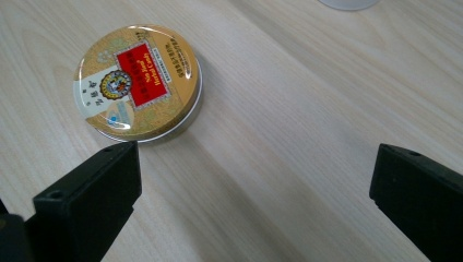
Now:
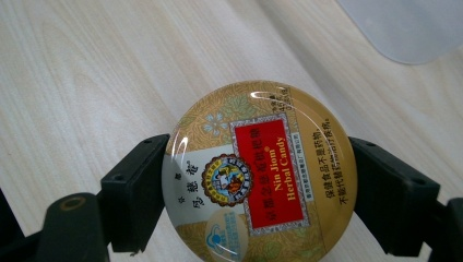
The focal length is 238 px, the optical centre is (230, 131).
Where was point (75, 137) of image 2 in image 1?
[58, 120]
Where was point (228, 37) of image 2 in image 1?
[189, 15]
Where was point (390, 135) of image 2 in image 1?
[351, 72]
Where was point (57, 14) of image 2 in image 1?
[35, 21]
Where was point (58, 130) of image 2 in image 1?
[41, 117]
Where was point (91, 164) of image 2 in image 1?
[73, 142]
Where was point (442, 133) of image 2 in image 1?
[398, 62]
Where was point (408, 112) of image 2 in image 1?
[363, 50]
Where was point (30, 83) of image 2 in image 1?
[13, 81]
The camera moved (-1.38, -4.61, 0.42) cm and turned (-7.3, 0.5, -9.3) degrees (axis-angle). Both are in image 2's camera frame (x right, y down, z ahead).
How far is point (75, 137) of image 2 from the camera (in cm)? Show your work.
Same point in image 1: (58, 120)
Lens distortion: small
With the camera's turn undone = (58, 120) rotated by (7.3, -0.5, 9.3) degrees = (58, 60)
Disparity in y = 60 − 137 = -77 px
Pixels from centre = 60 − 131 = -71 px
Depth = (focal length × move down − pixels from centre × move ahead) / disparity = (238 × (-4.61) − (-71) × 0.42) / (-77) = (-1097.18 − (-29.82)) / (-77) = -1067.36 / (-77) = 13.9 cm
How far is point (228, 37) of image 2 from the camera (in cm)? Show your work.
Same point in image 1: (189, 15)
Lens distortion: small
With the camera's turn undone = (189, 15) rotated by (7.3, -0.5, 9.3) degrees = (207, -31)
Disparity in y = -31 − 37 = -68 px
Pixels from centre = -31 − 131 = -162 px
Depth = (focal length × move down − pixels from centre × move ahead) / disparity = (238 × (-4.61) − (-162) × 0.42) / (-68) = (-1097.18 − (-68.04)) / (-68) = -1029.14 / (-68) = 15.1 cm
